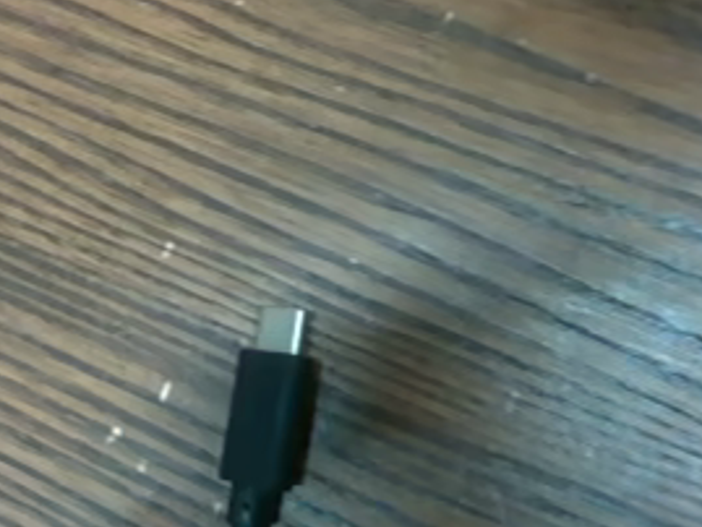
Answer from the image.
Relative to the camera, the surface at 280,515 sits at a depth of 13 cm.
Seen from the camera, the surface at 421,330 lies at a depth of 13 cm.
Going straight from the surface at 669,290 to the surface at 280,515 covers 7 cm.
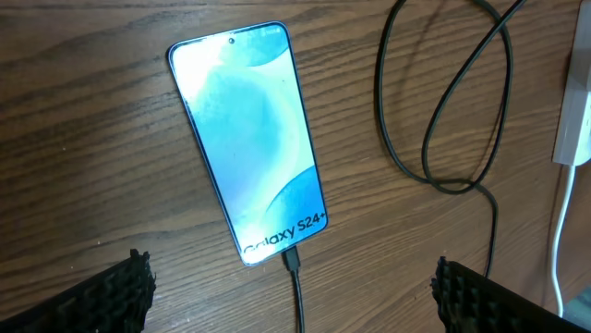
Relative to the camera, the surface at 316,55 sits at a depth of 21 cm.
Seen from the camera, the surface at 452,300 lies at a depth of 9 cm.
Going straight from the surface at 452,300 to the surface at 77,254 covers 20 cm.
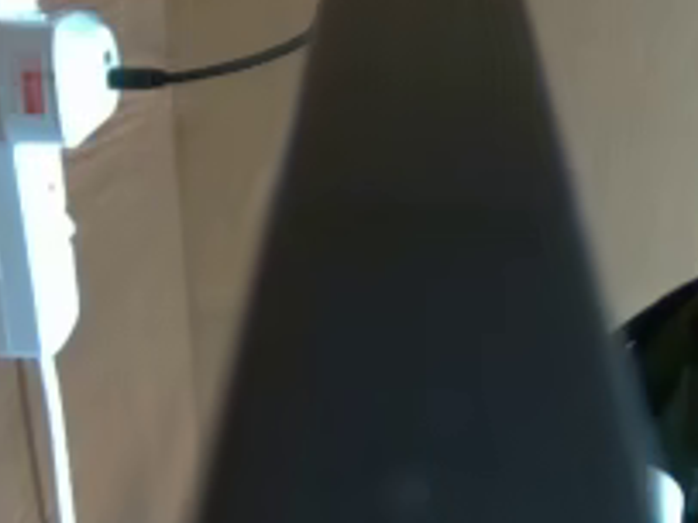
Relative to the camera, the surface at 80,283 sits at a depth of 63 cm.
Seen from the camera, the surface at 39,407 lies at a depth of 56 cm.
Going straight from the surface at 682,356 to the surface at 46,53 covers 30 cm.
